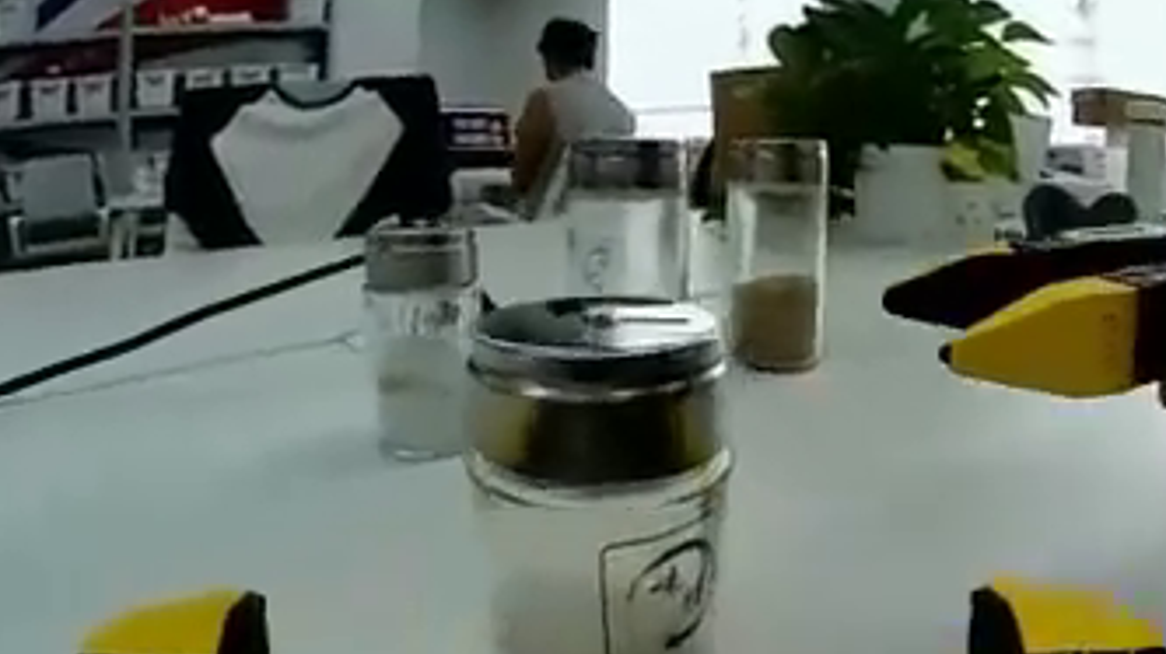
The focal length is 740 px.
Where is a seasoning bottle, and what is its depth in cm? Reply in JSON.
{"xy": [597, 550], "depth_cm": 10.6}
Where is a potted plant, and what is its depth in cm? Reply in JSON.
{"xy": [901, 75], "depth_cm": 87.5}
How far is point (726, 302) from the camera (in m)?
0.57
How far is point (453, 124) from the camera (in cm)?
326.6
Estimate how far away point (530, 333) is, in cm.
11.6
